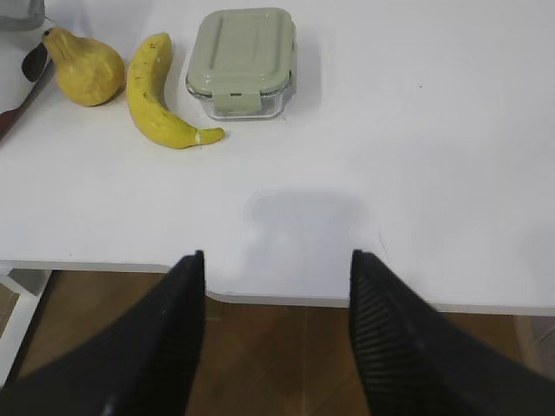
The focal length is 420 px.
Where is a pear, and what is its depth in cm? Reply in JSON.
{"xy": [82, 68], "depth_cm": 44.5}
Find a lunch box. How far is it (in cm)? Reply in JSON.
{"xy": [244, 63], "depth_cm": 41.8}
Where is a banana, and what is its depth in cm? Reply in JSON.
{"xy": [157, 104], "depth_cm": 43.0}
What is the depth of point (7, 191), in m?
0.421
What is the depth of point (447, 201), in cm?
37.9
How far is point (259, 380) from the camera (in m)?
1.110
